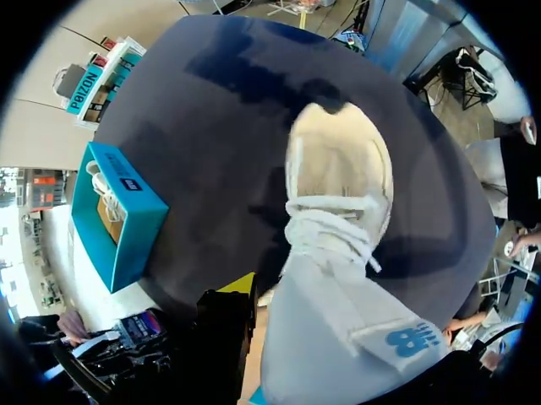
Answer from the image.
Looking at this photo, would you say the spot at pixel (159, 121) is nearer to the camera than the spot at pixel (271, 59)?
No
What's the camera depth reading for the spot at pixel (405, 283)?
Around 32.4 centimeters
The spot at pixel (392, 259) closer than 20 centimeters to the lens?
No
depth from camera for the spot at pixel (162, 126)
Around 40.4 centimeters
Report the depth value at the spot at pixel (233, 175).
Around 37.7 centimeters
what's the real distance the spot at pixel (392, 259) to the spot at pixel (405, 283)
Around 9.6 centimeters
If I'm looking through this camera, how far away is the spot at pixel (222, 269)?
Around 39.4 centimeters
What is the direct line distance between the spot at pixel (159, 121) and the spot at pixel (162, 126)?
Around 2.8 centimeters
